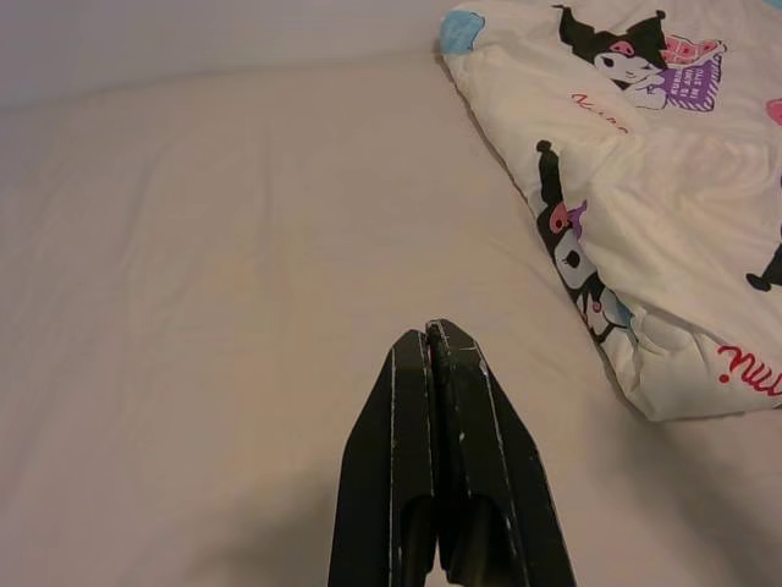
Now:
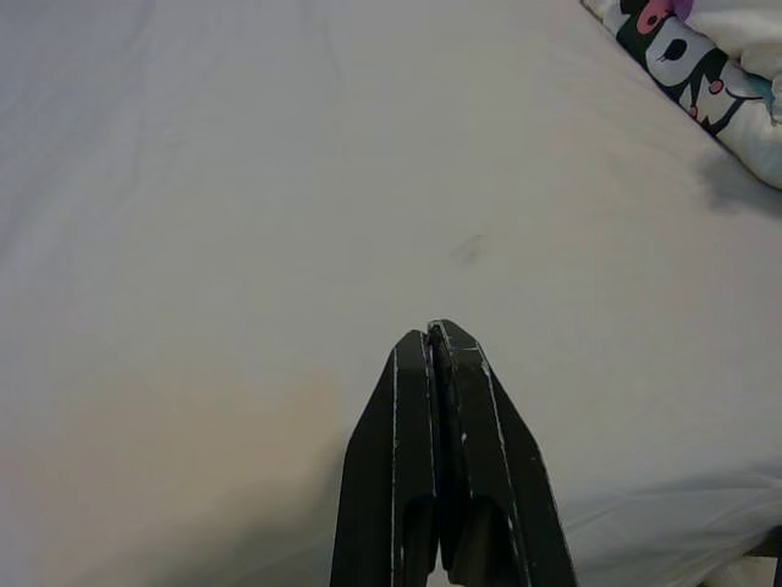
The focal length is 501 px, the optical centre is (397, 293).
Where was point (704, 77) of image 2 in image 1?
[589, 294]
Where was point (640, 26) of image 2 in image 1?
[551, 223]
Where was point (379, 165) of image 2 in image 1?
[320, 385]
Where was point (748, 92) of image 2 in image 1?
[617, 319]
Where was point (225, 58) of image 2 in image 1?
[211, 254]
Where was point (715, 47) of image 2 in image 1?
[596, 272]
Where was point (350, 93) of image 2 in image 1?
[306, 300]
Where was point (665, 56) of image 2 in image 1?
[567, 261]
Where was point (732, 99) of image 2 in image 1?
[606, 322]
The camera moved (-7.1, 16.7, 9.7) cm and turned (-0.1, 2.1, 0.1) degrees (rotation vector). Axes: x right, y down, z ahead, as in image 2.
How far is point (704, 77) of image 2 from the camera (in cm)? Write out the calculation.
Match in image 1: (589, 294)
Lens distortion: small
Corrected for the turn = (589, 294) rotated by (0.1, -2.1, -0.1) degrees = (568, 293)
Shift in y = 293 - 77 = 216 px
Pixels from centre = 293 - 293 = 0 px
Depth = (focal length * move down - pixels from centre * move ahead) / shift = (501 * 16.7 - 0 * 9.7) / 216 = (8366.7 - 0) / 216 = 8366.7 / 216 = 38.7 cm
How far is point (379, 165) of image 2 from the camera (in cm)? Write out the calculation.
Match in image 1: (320, 385)
Lens distortion: small
Corrected for the turn = (320, 385) rotated by (0.1, -2.1, -0.1) degrees = (301, 385)
Shift in y = 385 - 165 = 220 px
Pixels from centre = 385 - 293 = 92 px
Depth = (focal length * move down - pixels from centre * move ahead) / shift = (501 * 16.7 - 92 * 9.7) / 220 = (8366.7 - 892.4) / 220 = 7474.3 / 220 = 34.0 cm
